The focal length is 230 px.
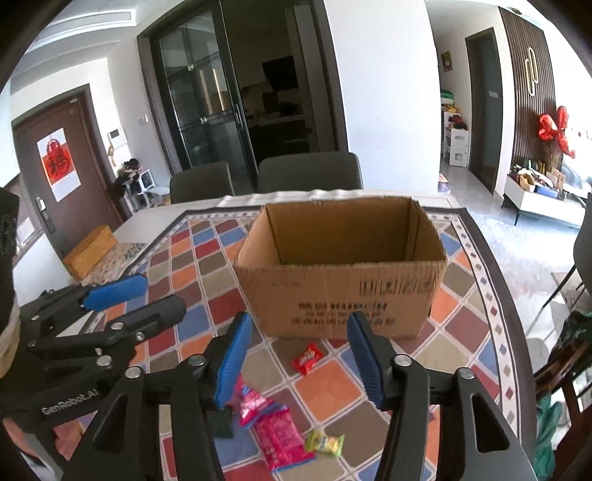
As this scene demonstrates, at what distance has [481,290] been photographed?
0.313m

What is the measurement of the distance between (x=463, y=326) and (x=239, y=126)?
1716 mm

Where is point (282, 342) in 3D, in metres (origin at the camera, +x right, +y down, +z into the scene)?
(-0.025, 0.131, 0.326)

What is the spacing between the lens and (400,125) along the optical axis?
1.101 meters

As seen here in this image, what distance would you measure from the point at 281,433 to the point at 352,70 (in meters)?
1.493

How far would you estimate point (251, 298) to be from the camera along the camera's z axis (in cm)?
26.7

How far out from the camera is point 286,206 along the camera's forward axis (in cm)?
34.1

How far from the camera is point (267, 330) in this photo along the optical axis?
31.6 centimetres

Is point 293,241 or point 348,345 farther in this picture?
point 293,241

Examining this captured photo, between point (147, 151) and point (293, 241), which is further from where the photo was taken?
point (147, 151)

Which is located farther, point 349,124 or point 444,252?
point 349,124

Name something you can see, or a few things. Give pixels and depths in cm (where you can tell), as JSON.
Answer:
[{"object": "open cardboard box", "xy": [340, 281], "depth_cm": 22.5}, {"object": "yellow box", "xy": [91, 250]}, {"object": "small yellow-green candy", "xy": [325, 440], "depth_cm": 19.0}, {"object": "small red snack", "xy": [307, 358], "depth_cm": 28.4}]

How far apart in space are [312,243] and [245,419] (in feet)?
0.932

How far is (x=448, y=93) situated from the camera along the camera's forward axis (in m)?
2.420

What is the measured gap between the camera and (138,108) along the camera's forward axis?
4.452ft

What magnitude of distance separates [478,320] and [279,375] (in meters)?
0.323

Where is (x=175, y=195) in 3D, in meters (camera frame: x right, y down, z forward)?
(-0.612, -0.291, 0.983)

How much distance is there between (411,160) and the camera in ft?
3.985
